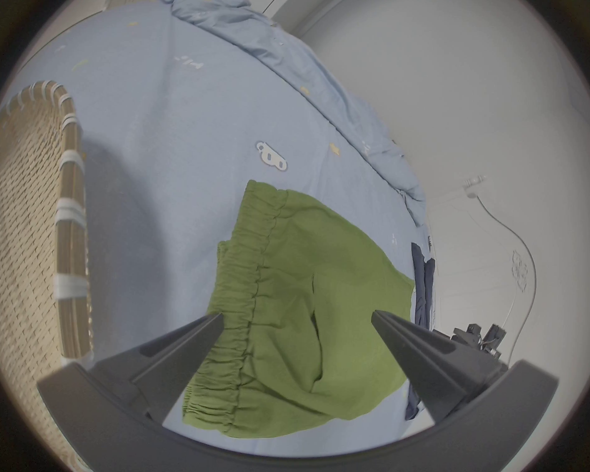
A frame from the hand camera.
* **the surface at 388,199 depth:** 49 cm.
* **farther from lens, the surface at 325,165 or the surface at 183,294:** The surface at 325,165.
* **closer to camera (the surface at 189,145 vs the surface at 391,241):** The surface at 189,145.
* **additional distance the surface at 231,96 beyond the surface at 211,213:** 5 cm.
* **spatial distance the surface at 391,241 to the surface at 183,294:** 46 cm.
